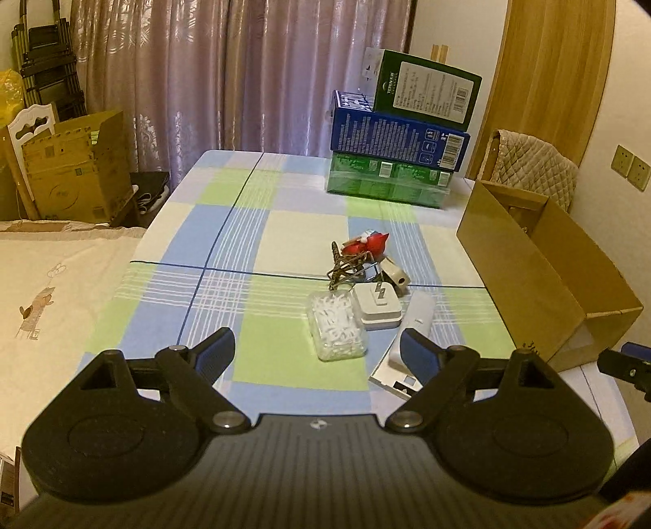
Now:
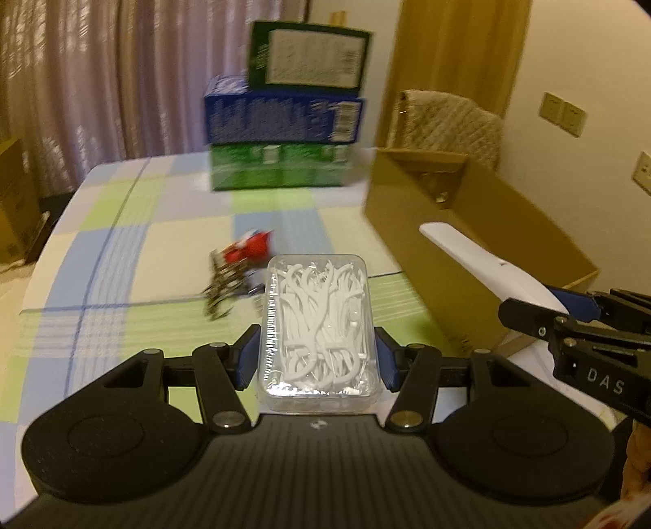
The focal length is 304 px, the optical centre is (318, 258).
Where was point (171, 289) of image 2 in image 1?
[293, 267]
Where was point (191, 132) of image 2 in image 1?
[287, 136]
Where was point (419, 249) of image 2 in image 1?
[505, 268]
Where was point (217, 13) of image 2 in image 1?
[324, 28]
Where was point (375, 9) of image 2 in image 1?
[476, 49]
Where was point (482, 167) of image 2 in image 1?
[560, 209]
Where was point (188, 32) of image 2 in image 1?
[294, 42]
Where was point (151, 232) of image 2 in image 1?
[272, 217]
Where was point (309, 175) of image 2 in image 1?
[414, 193]
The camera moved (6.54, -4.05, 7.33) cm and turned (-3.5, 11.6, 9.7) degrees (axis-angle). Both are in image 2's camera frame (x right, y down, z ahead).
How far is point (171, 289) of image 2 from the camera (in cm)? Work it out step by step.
In image 1: (293, 267)
Lens distortion: too large to triangulate
Depth ≈ 36.3 cm
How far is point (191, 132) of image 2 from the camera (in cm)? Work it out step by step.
In image 1: (287, 136)
Lens distortion: too large to triangulate
Depth ≈ 133.3 cm
